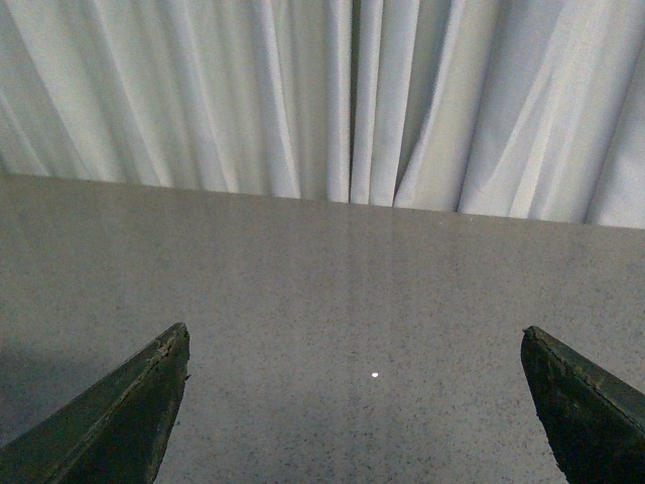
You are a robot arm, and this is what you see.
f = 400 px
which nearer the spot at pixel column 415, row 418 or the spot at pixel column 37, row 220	The spot at pixel column 415, row 418
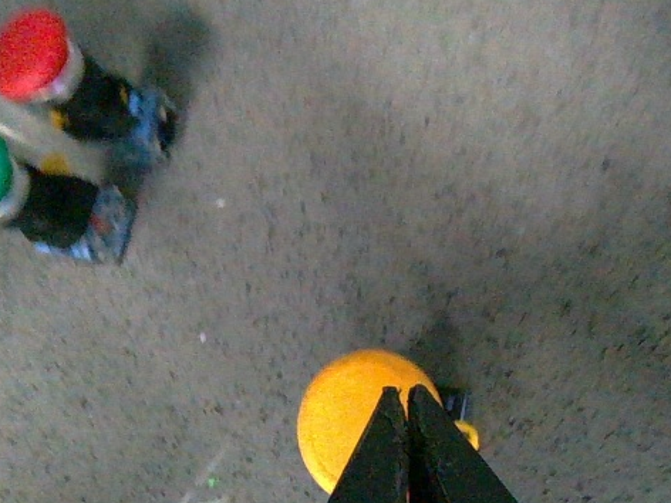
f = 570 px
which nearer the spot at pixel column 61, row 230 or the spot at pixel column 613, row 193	The spot at pixel column 613, row 193
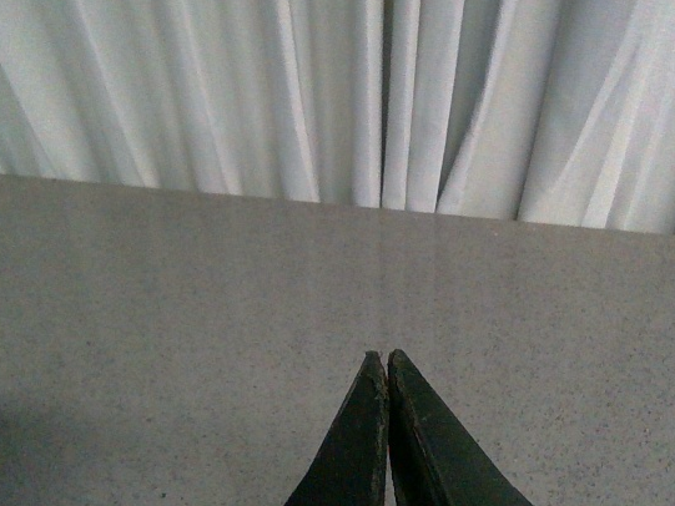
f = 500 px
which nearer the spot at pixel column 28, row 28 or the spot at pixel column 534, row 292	The spot at pixel column 534, row 292
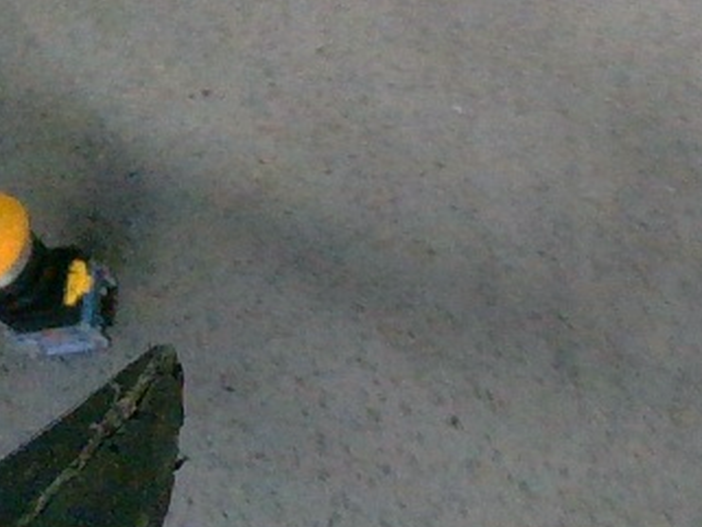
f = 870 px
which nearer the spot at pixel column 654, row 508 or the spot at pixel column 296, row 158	The spot at pixel column 654, row 508
